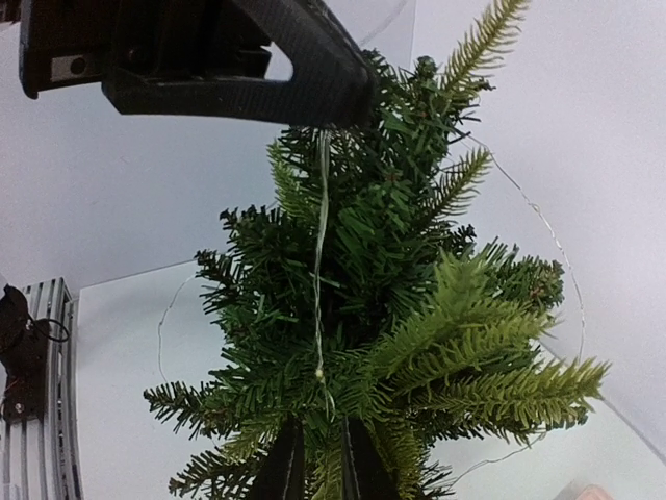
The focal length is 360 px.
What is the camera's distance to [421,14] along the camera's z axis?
23.44 inches

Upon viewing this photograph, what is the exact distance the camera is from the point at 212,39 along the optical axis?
9.5cm

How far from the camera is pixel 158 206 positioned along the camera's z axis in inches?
22.97

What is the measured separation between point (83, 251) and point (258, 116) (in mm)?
633

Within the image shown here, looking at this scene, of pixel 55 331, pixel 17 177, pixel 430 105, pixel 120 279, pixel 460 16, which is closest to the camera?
pixel 430 105

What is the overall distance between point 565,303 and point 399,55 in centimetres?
56.6

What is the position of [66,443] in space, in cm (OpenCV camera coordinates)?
(-33.8, 25.0, 33.4)

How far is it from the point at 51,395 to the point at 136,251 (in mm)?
308

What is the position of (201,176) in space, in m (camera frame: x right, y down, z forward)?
(-0.218, -0.130, 0.594)

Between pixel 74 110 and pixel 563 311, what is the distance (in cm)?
84.6

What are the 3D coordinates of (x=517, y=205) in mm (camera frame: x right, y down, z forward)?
(326, -76, 546)

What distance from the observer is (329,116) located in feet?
0.240

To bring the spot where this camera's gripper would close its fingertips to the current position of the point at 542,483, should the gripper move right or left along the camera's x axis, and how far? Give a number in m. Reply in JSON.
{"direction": "right", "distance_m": 0.272}

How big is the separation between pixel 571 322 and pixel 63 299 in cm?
90.1

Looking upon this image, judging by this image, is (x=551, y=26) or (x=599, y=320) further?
(x=599, y=320)

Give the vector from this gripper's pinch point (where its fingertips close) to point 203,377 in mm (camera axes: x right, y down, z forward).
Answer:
(-169, 123, 362)

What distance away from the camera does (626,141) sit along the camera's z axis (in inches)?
13.64

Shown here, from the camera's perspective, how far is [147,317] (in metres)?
0.538

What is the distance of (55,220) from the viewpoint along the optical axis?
0.495 metres

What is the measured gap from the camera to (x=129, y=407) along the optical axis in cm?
39.8

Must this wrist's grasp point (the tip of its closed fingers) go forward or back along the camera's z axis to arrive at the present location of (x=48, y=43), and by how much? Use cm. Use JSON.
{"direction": "back", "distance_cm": 1.8}

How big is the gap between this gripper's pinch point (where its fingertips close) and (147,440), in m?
0.394

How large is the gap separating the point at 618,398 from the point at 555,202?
34.2 centimetres

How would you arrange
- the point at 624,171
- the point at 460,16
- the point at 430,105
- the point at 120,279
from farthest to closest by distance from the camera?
1. the point at 120,279
2. the point at 460,16
3. the point at 624,171
4. the point at 430,105

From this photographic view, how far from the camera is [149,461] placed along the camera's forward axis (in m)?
0.340

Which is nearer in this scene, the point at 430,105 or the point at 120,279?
the point at 430,105

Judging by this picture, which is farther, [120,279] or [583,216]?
[120,279]
